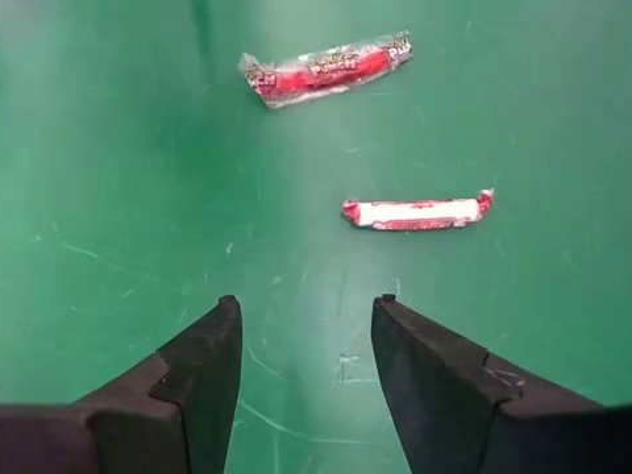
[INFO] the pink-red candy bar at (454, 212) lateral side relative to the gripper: right
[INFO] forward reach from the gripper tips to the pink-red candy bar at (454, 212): 116 mm
